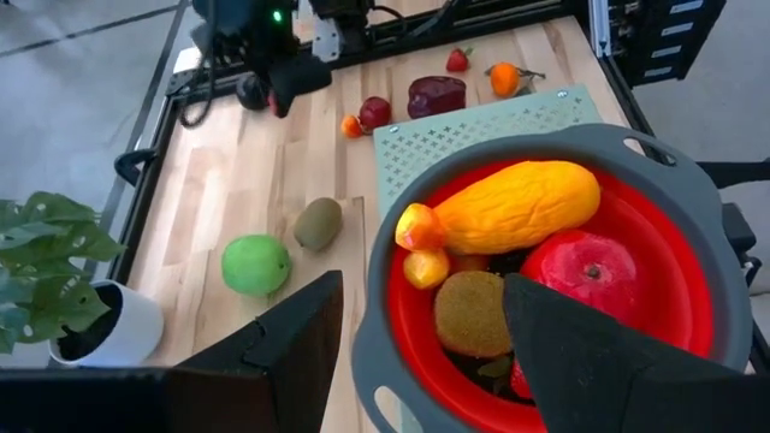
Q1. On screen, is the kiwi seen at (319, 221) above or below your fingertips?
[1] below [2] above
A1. 2

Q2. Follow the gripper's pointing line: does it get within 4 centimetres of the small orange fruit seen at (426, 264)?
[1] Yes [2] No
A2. 2

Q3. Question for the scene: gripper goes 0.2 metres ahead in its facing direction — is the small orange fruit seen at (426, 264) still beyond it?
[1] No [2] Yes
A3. 1

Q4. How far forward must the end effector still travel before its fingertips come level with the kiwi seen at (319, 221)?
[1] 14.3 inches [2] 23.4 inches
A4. 1

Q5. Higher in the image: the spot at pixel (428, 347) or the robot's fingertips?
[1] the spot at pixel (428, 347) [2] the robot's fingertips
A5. 2

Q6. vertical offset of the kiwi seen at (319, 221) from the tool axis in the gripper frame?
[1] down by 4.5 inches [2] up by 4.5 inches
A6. 1

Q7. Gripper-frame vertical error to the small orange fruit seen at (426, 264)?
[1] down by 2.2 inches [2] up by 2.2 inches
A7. 1

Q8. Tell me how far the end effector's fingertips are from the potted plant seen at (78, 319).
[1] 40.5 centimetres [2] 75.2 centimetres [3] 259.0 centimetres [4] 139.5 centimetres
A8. 1

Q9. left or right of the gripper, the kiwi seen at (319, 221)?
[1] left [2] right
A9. 1

